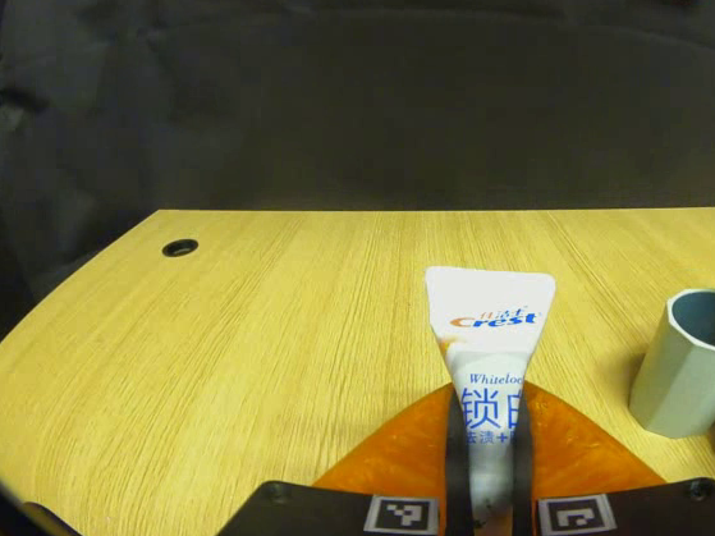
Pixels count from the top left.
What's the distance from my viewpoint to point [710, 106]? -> 39.8 centimeters.
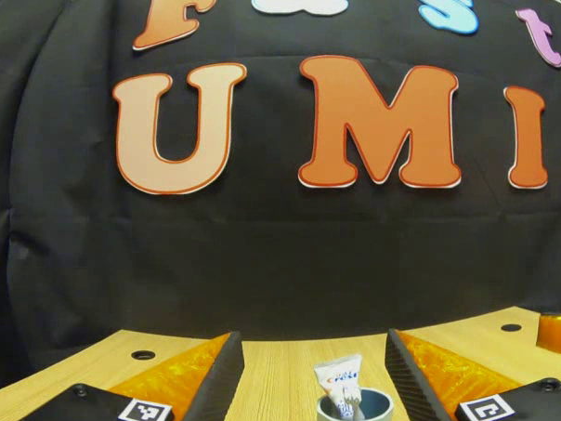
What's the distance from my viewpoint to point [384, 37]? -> 55.3 centimeters.
